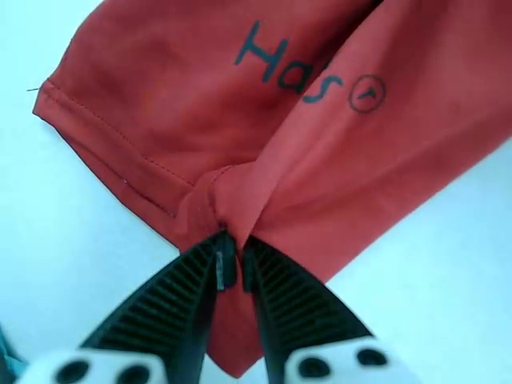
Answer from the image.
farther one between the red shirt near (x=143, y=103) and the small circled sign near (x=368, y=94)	the red shirt
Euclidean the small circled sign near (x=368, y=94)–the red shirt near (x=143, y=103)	10 cm
